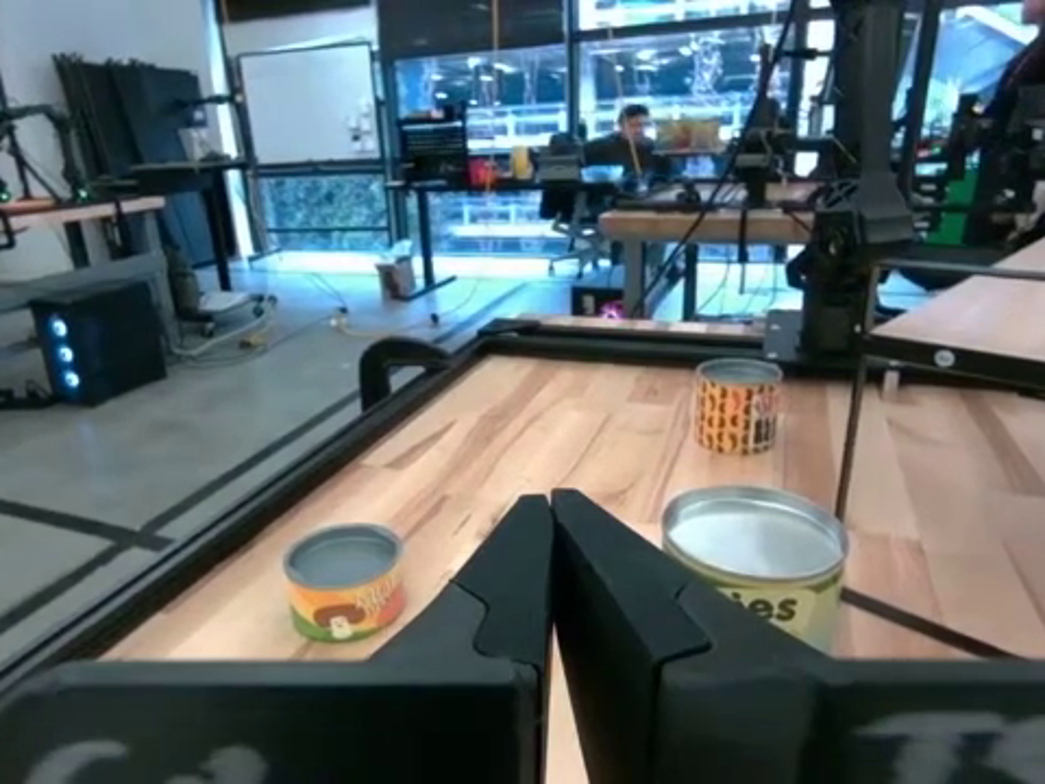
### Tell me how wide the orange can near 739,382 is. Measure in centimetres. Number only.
6.1

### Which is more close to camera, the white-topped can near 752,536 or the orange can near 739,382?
white-topped can

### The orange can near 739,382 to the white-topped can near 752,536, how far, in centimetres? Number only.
28.7

